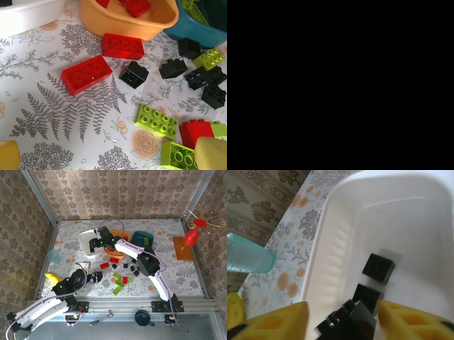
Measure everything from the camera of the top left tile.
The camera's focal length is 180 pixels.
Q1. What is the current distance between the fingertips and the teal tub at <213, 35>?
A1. 332 millimetres

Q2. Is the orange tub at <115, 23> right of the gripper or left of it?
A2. right

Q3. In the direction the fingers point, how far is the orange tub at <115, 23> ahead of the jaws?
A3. 202 millimetres

